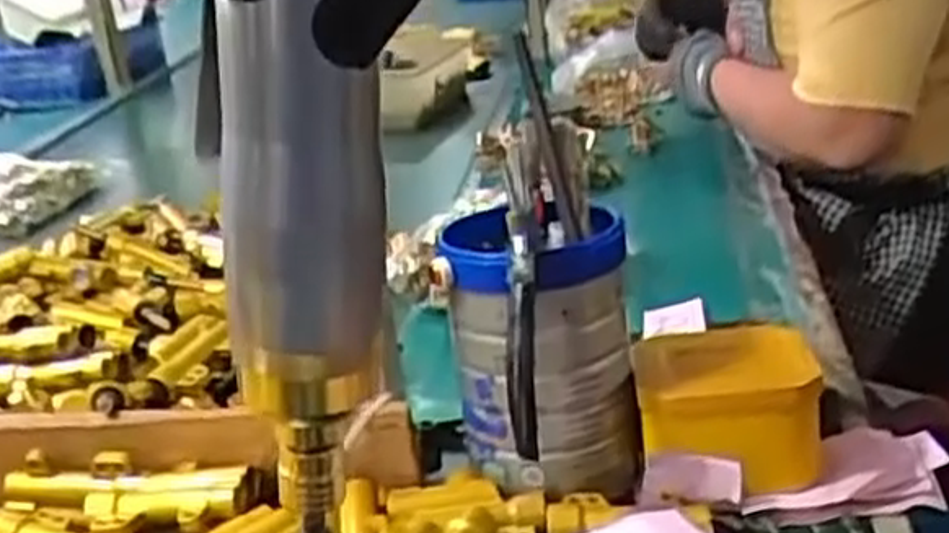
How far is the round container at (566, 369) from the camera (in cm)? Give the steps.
Edge pixels: (503, 207), (522, 487)
Actual span ≈ 15.5 cm
Apparent span = √((522 - 503)² + (487 - 207)²) = 281 px
Focal length ≈ 1150 px
Distance = focal length × actual span / apparent span = 1150 × 15.5 / 281 = 63.4 cm
